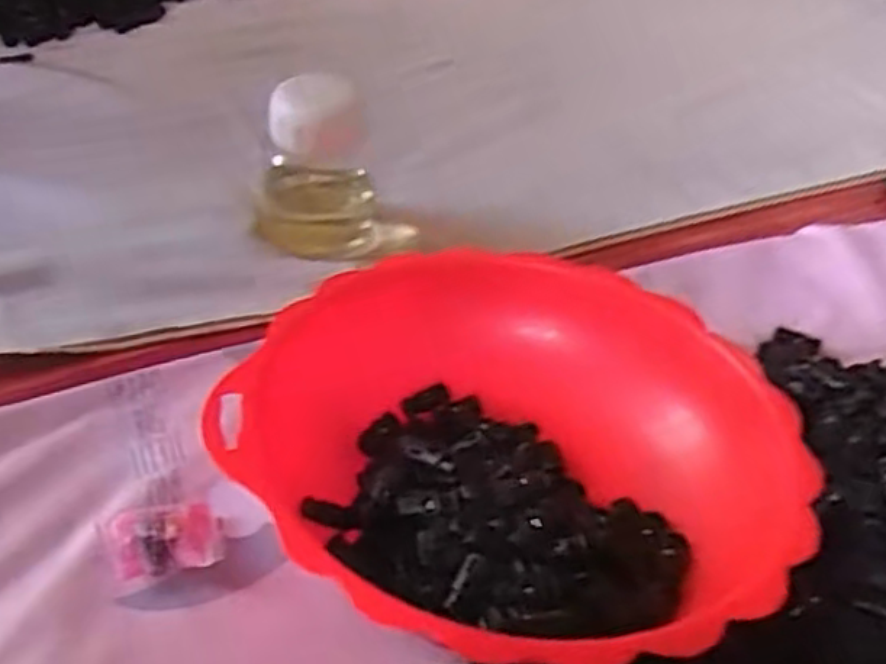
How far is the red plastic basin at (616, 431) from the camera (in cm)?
44.6
